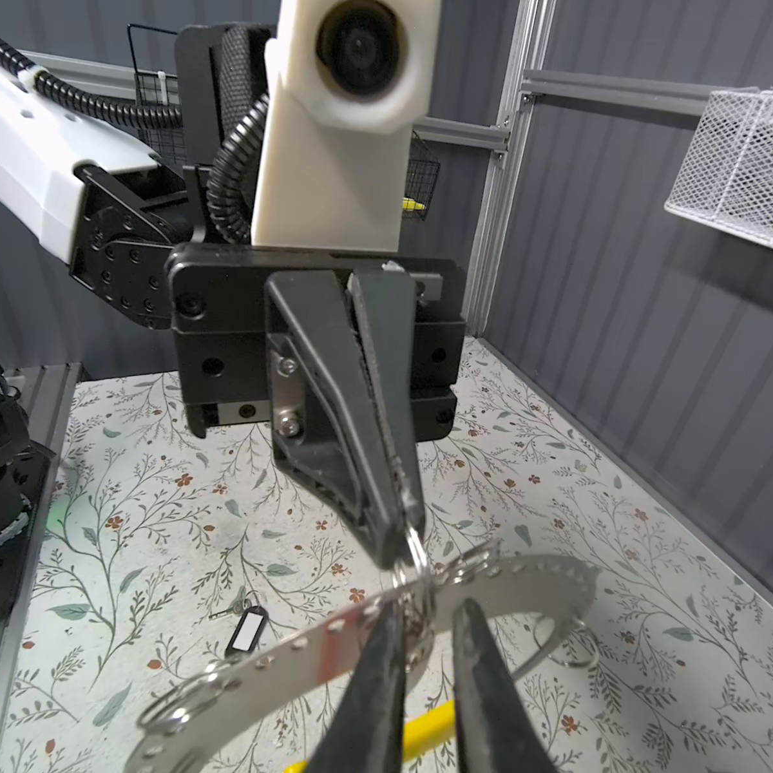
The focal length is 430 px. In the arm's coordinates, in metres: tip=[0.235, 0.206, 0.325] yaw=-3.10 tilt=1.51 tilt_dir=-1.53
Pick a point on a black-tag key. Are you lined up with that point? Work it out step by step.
Black-tag key: at (247, 629)
Going straight down, the gripper lands: below the picture
Offset right in the picture: about -0.112 m
Offset up in the picture: about 0.178 m
Picture right, in the arm's axes = (cos(yaw), sin(yaw)) = (cos(-3.10), sin(-3.10)) = (-0.999, -0.042)
Picture up, in the arm's axes = (-sin(yaw), cos(yaw)) = (0.042, -0.999)
Move = offset right * picture right + offset up * picture up = -0.112 * (-0.999, -0.042) + 0.178 * (0.042, -0.999) = (0.119, -0.173) m
New position = tip + move = (0.235, 0.206) + (0.119, -0.173) = (0.354, 0.033) m
Length of the move = sqrt(0.119^2 + (-0.173)^2) = 0.210 m
Lined up (within 0.02 m)? 0.210 >= 0.02, so no
